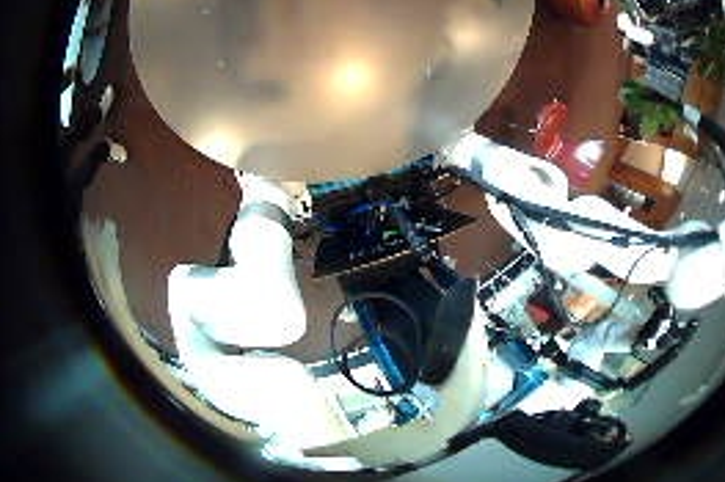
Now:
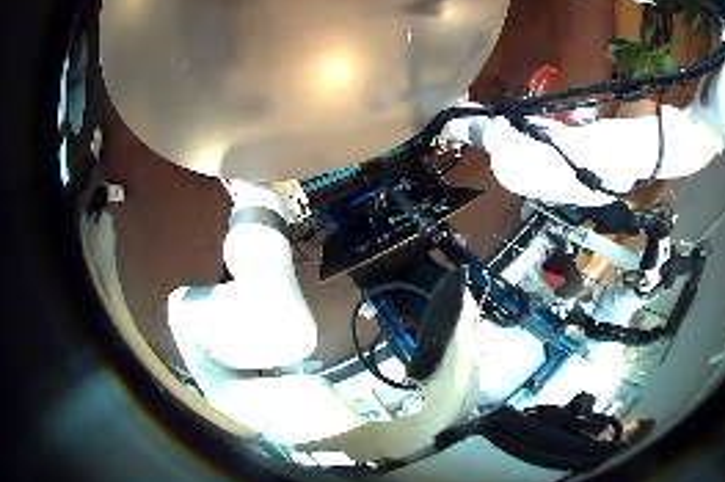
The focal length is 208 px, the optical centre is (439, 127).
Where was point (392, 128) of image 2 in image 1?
[402, 148]
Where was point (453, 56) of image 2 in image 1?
[465, 92]
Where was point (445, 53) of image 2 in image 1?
[459, 86]
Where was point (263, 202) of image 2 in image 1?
[271, 198]
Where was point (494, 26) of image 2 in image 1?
[508, 67]
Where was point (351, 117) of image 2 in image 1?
[366, 134]
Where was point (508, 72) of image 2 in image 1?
[518, 104]
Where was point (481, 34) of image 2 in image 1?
[494, 74]
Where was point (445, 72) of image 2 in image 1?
[456, 105]
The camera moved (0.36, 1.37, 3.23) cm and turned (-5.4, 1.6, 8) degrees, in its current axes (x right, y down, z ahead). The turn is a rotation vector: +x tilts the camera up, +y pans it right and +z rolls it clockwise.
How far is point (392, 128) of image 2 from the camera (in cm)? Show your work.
Match in image 1: (402, 148)
Lens distortion: small
With the camera's turn undone = (402, 148) rotated by (5.4, -1.6, -8) degrees = (398, 134)
Disparity in x = 398 - 392 = 6 px, too small to triangulate
Depth ≈ 37.8 cm
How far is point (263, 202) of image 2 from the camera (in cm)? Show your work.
Match in image 1: (271, 198)
Lens distortion: too large to triangulate
Depth ≈ 23.7 cm
